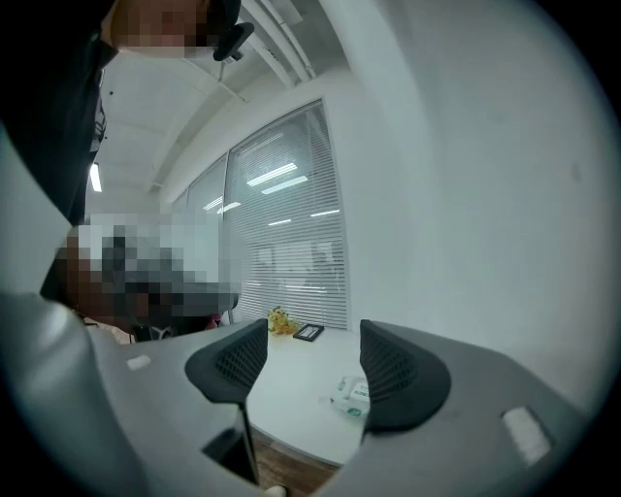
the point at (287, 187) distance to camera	1.006 metres.
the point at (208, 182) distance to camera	1.587 metres.
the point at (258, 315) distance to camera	1.107 metres.
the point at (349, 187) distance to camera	0.787 metres.
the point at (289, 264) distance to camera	0.977 metres.
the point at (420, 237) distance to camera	0.619 metres.
